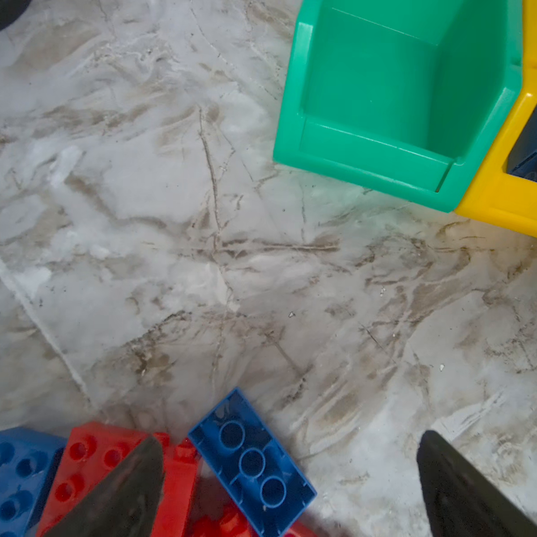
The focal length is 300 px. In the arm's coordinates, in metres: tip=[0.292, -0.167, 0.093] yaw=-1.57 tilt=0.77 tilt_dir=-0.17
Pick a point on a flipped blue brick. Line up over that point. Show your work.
Flipped blue brick: pixel (253, 465)
Going straight down, the gripper lands at: (265, 415)
Offset right in the picture ≈ -0.007 m
Offset up in the picture ≈ -0.019 m
Picture right, in the arm's axes = (cos(yaw), sin(yaw)) = (cos(-1.57), sin(-1.57)) = (0.001, -1.000)
Picture up, in the arm's axes = (-sin(yaw), cos(yaw)) = (1.000, 0.001)
Move = offset right · picture right + offset up · picture up = -0.007 · (0.001, -1.000) + (-0.019) · (1.000, 0.001) = (-0.019, 0.007) m
New position = tip + move = (0.292, -0.167) + (-0.019, 0.007) = (0.273, -0.160) m
Distance to move = √((-0.019)² + 0.007²) = 0.02025 m
Lined up to begin with (within 0.02 m)? 0.02025 ≥ 0.02, so no
